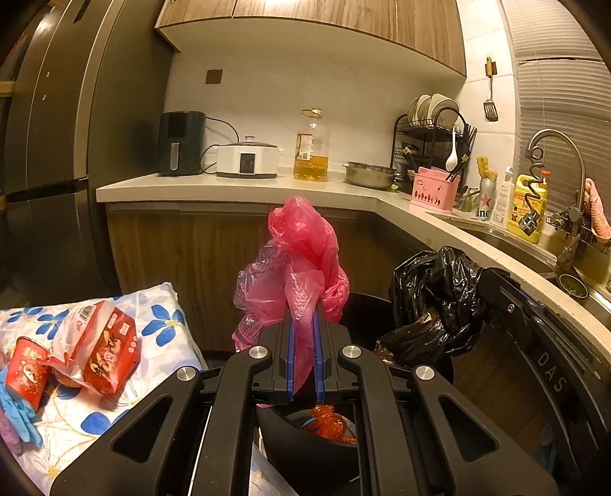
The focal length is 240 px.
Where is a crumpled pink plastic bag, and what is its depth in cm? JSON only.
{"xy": [301, 263], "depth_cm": 12.7}
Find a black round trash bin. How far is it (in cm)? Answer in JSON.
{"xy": [366, 305], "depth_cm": 32.0}
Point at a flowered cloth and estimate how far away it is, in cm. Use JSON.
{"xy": [164, 343], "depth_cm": 28.0}
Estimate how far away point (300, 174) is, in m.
1.017
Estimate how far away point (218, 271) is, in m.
0.764
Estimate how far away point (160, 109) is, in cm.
91.3
